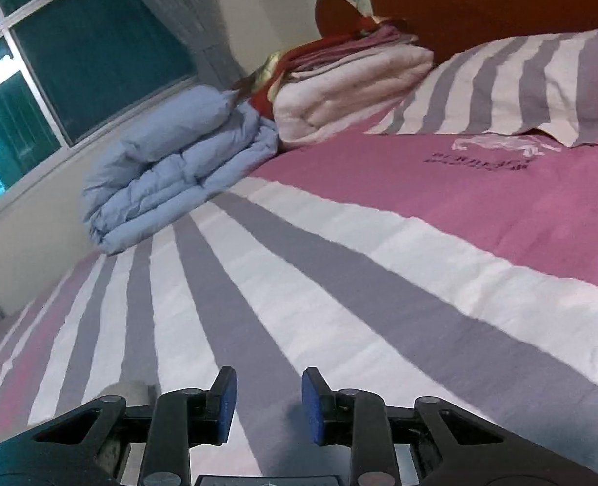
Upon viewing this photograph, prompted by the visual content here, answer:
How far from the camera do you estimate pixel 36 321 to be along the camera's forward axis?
2.377 feet

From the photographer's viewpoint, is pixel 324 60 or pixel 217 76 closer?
pixel 324 60

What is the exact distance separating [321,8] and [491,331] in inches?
56.67

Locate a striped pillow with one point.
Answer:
(528, 83)

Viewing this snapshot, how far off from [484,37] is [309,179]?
2.065ft

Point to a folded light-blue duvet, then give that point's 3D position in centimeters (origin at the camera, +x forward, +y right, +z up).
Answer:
[177, 171], at (85.2, -29.6, 18.3)

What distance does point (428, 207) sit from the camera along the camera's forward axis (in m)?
0.349

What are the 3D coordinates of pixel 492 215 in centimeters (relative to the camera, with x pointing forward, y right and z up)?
(29.2, 17.4, 2.9)

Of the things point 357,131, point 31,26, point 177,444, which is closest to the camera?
point 177,444

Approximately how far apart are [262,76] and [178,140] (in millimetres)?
286

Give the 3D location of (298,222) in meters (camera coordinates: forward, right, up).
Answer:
(0.457, 0.000, 0.026)

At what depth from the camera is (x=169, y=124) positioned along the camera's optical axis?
81.1 centimetres

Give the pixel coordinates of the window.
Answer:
(41, 78)

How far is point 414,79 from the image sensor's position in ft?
3.070

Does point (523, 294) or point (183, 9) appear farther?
point (183, 9)

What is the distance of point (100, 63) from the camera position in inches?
57.97

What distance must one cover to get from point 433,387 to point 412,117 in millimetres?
586

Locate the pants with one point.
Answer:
(131, 391)

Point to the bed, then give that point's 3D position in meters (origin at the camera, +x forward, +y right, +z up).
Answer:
(319,283), at (0.308, 0.017, -0.035)

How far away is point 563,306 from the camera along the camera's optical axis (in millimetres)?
174

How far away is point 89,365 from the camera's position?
0.370 meters

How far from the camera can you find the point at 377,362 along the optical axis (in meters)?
0.205
